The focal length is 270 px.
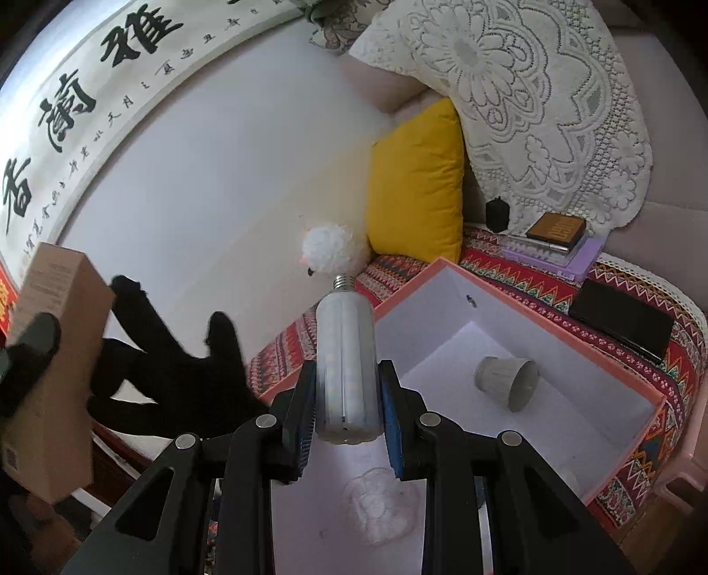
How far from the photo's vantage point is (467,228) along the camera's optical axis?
0.61m

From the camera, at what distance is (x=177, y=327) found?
0.75 meters

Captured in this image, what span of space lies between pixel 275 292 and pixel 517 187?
0.71m

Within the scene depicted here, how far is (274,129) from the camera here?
26.48 inches

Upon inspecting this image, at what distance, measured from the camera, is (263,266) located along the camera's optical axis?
785 mm

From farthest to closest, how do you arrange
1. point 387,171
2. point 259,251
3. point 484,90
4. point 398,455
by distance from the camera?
point 259,251, point 387,171, point 484,90, point 398,455

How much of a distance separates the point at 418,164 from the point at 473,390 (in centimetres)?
47.6

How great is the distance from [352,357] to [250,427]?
0.174ft

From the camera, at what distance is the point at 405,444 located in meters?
0.07

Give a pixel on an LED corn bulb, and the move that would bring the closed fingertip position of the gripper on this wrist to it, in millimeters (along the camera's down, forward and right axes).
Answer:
[346, 358], offset (-12, -18, -2)

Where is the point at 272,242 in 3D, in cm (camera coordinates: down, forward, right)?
(-16.5, 77.1, -22.3)

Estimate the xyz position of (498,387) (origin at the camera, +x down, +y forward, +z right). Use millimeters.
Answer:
(95, 249, 160)

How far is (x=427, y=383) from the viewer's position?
1.200 feet

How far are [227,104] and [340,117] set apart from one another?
1.164ft

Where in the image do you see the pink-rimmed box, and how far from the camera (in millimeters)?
(520,309), 220 millimeters

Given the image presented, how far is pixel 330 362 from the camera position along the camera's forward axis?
11.2 cm

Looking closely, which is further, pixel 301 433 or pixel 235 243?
pixel 235 243

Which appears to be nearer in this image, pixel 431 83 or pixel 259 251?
pixel 431 83

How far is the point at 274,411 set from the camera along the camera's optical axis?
84mm

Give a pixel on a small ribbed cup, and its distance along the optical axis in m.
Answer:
(509, 380), 0.235 m

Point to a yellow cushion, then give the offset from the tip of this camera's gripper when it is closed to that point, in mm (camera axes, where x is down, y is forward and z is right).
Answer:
[416,185], offset (-289, 434, 151)
